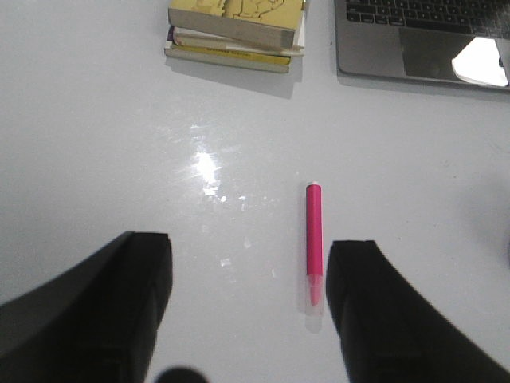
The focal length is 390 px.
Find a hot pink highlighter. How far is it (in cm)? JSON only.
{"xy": [314, 191], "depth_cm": 39.8}
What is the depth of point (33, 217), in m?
0.38
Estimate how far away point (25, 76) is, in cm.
44.7
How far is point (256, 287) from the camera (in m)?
0.36
